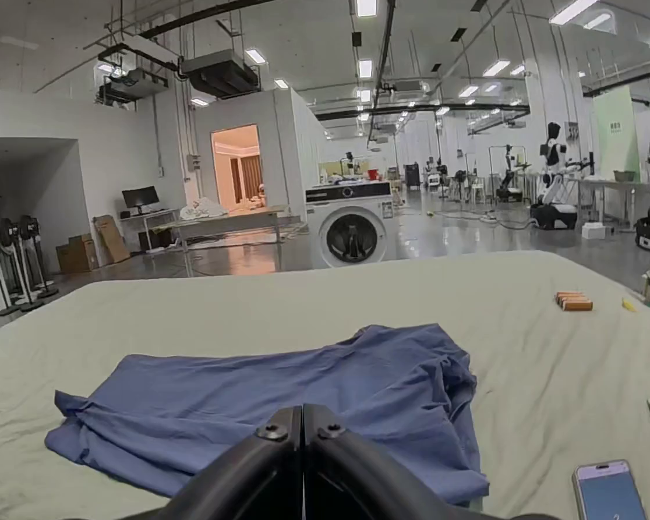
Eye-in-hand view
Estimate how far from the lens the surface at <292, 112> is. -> 670.2 cm
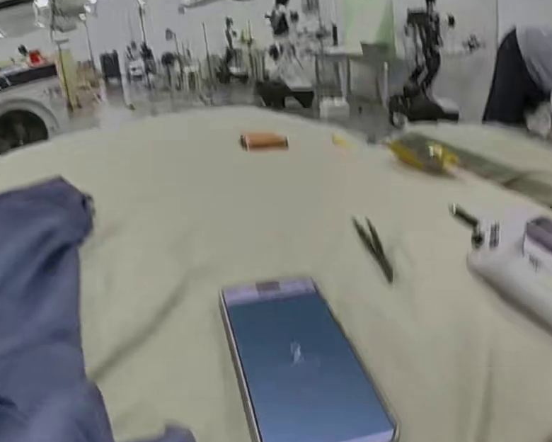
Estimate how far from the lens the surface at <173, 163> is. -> 65.4 cm
